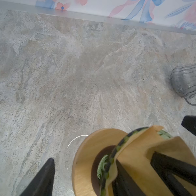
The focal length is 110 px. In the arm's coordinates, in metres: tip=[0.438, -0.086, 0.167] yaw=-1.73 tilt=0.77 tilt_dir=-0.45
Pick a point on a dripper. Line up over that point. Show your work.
Dripper: pixel (87, 153)
Where the gripper would land: (74, 155)
Error right in the image: about 0.015 m
Error up in the image: about 0.001 m
Image right, in the arm's axes = (cos(yaw), sin(yaw)) = (cos(-1.73), sin(-1.73)) = (-0.159, -0.987)
Image up, in the arm's axes = (-sin(yaw), cos(yaw)) = (0.987, -0.159)
Move = error right * image right + error up * image up = 0.015 * (-0.159, -0.987) + 0.001 * (0.987, -0.159) = (-0.001, -0.015) m
Target = tip + move = (0.438, -0.086) + (-0.001, -0.015) = (0.437, -0.101) m
Length of the move = sqrt((-0.001)^2 + (-0.015)^2) = 0.015 m
Lined up already (within 0.02 m)? 0.015 < 0.02, so yes
